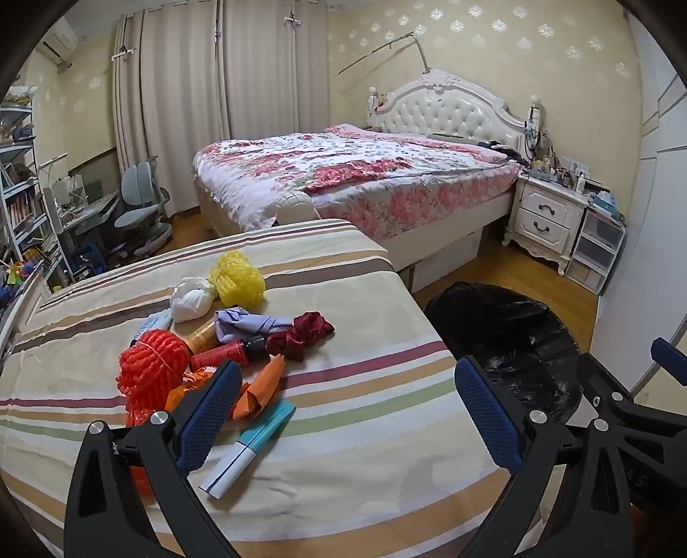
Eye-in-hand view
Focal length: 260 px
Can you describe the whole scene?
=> A striped cloth in the foreground holds a cluster of small items, including a yellow crumpled bag, a red bundle and some fabric pieces, with a black-lined bin to the right. Behind it is a bed with floral bedding and a tufted white headboard, next to a white nightstand. Long curtains, a desk chair and crowded shelves fill the left side of the room.
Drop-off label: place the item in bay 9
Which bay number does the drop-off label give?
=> Bay 9
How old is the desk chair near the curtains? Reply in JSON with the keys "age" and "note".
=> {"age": null, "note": "The chair's age can't be told from the photo."}
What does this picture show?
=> It shows a bedroom seen from behind a gripper, with a pile of colourful small items on a striped cloth in front of a bed.
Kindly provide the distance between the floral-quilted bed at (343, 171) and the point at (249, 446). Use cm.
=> about 76.3 cm
